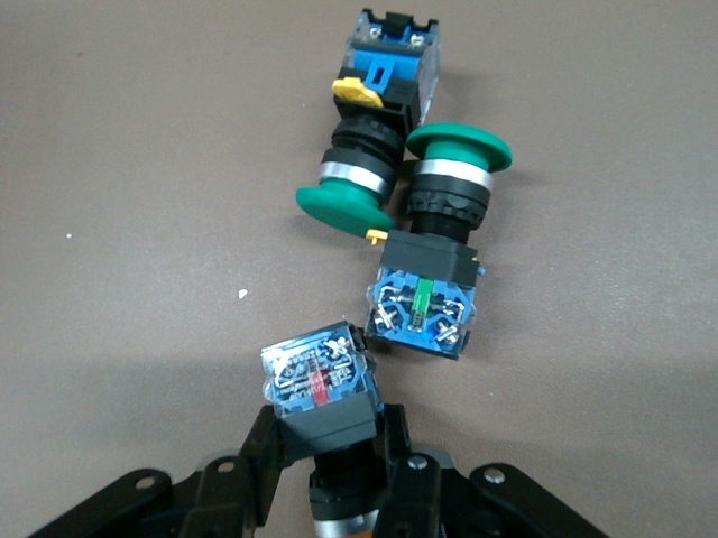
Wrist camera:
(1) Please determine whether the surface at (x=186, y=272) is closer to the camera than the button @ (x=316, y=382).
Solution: Nope
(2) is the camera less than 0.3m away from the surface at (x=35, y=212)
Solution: Yep
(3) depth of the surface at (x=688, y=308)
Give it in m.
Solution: Maybe 0.158m.
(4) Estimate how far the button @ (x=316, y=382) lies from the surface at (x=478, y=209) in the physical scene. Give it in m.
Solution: ~0.079m
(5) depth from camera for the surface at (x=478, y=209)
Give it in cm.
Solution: Looks like 14.5cm.
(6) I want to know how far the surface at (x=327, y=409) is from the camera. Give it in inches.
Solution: Around 5.5in.
